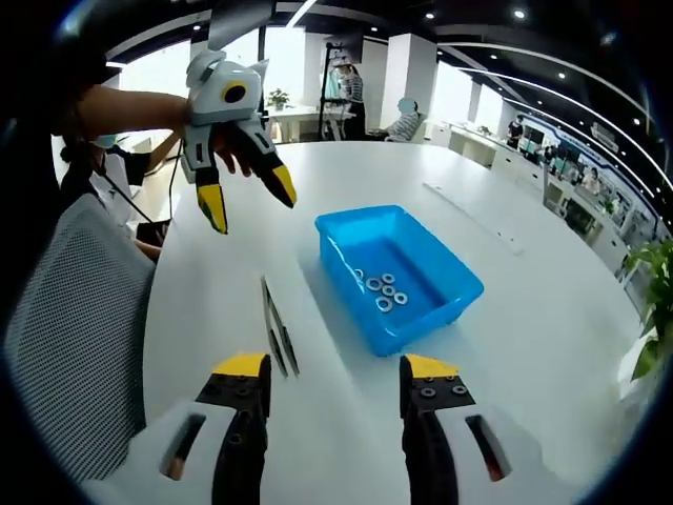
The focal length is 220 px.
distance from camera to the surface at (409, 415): 6.4 cm
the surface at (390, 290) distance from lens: 24.1 cm
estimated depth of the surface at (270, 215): 35.2 cm
